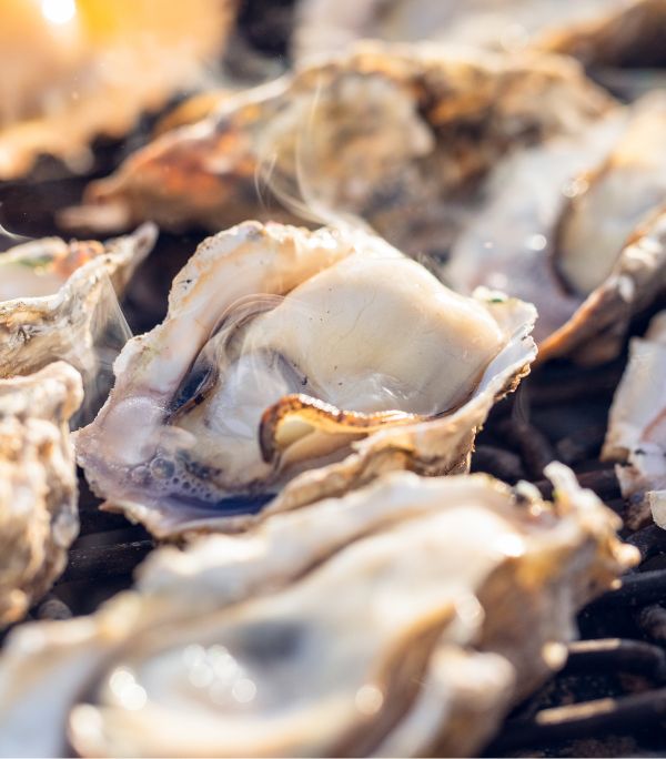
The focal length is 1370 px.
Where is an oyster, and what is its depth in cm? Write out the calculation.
Location: (351, 143)
Edge pixels: (62, 219), (604, 94)
Size in pixels = √((604 - 62)² + (219 - 94)²) = 556 px
Real size ≈ 10.5 cm
Depth = focal length · real size / size in pixels = 1370 · 10.5 / 556 = 25.9 cm
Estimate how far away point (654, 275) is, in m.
0.215
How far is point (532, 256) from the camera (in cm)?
24.2
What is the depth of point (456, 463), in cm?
17.7
